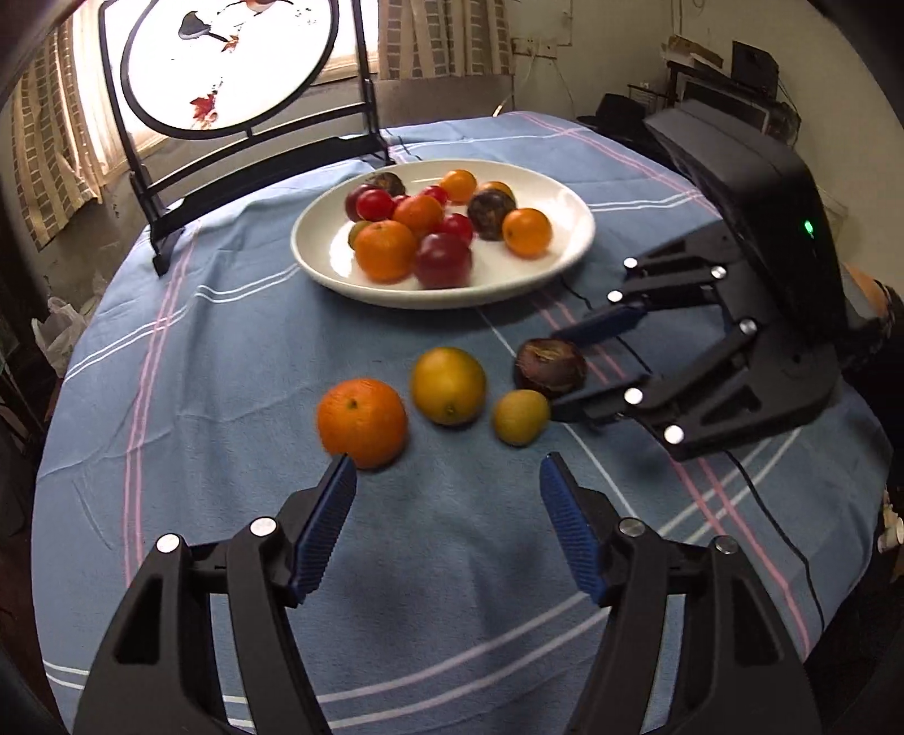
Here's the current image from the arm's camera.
From the camera's viewpoint, the closer of the red tomato near (x=374, y=205) and the orange citrus near (x=362, y=419) is the orange citrus.
Looking through the camera, the yellow-green fruit near (x=522, y=411) is about 15.9 centimetres away.
Measured across, the yellow-green fruit near (x=522, y=411) comes to 2.6 centimetres.
The span of the orange citrus near (x=362, y=419) from edge to edge is 4.1 centimetres.
